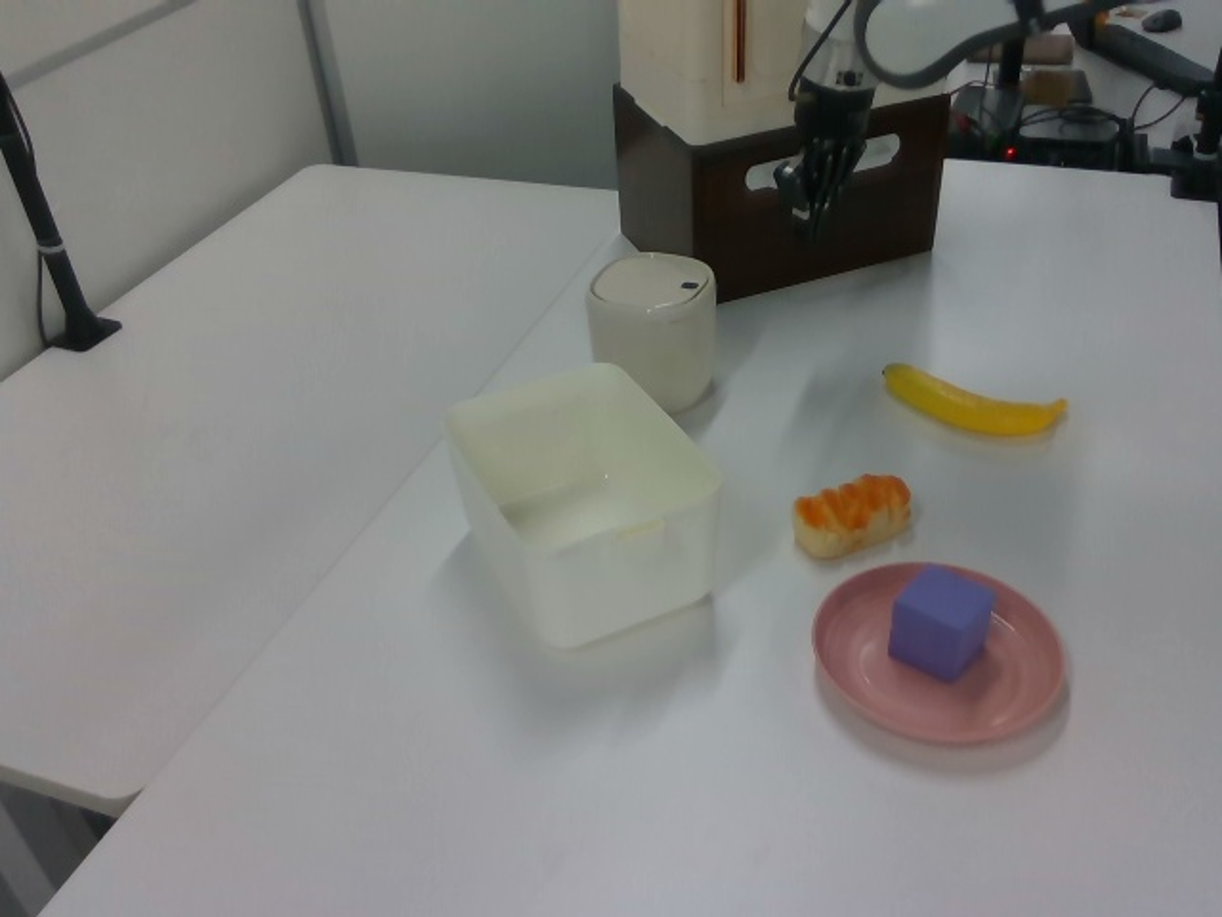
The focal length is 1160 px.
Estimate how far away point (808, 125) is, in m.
1.17
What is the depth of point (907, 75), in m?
0.99
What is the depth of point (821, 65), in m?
1.12
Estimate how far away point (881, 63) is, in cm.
99.4
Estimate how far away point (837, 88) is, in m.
1.14
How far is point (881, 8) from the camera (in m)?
0.97
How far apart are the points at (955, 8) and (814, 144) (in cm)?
24.9
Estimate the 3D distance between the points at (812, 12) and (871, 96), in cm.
10.3
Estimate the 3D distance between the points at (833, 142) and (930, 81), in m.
0.21
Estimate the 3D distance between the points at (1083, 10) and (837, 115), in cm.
28.1
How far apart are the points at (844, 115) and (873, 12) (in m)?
0.18
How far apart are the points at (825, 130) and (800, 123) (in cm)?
2.9
